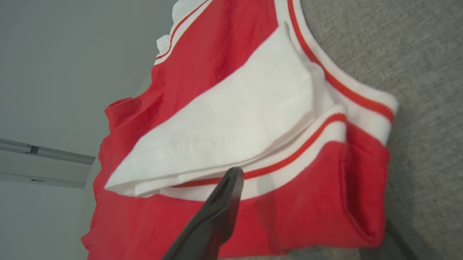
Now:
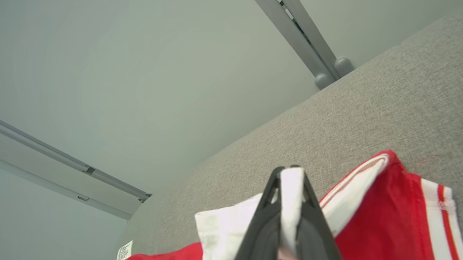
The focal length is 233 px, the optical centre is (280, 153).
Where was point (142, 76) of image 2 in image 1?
[36, 19]
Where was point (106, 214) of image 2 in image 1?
[71, 189]
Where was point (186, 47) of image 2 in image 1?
out of view
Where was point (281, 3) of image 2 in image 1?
out of view
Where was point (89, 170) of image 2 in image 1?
[33, 150]
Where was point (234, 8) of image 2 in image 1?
out of view
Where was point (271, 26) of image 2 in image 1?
out of view
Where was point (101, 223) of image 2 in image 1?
[69, 199]
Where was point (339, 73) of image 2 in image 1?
out of view
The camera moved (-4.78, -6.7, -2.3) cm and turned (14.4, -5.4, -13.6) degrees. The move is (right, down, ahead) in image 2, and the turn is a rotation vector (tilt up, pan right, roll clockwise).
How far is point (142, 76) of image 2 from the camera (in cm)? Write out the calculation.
Same point in image 1: (36, 19)
Lens distortion: too large to triangulate
Depth ≈ 61.0 cm
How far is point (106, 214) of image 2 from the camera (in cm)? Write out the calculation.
Same point in image 1: (71, 189)
Lens distortion: too large to triangulate
Depth ≈ 86.9 cm
